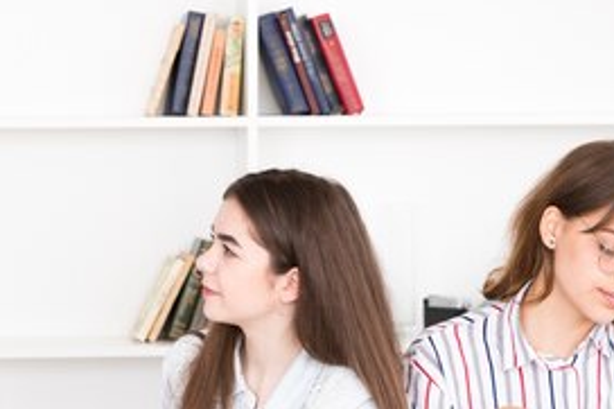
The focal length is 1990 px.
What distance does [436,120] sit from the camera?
4.25 meters

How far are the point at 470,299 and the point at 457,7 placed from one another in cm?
65

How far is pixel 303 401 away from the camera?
9.00 feet

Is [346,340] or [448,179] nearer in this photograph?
[346,340]

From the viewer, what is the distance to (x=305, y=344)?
2796 mm

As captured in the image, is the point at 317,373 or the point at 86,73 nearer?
the point at 317,373

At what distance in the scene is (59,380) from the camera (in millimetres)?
4368

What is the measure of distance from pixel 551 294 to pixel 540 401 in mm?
161

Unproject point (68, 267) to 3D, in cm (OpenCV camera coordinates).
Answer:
(-52, 14, 435)

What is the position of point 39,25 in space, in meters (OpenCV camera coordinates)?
(-0.59, -0.39, 4.34)

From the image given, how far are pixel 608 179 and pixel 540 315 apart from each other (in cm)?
22

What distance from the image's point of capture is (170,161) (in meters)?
4.37

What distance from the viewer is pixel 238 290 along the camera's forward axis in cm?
276

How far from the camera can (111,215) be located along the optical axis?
4361mm

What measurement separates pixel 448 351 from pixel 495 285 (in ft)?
0.56

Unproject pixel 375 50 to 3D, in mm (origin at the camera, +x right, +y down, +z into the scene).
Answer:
(152, -341, 4454)

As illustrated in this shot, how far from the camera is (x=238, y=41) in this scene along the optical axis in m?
4.19

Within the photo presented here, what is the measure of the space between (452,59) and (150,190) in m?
0.74

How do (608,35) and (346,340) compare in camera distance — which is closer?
(346,340)

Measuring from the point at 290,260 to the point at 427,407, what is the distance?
0.30 meters

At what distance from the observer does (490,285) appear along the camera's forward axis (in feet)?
10.1
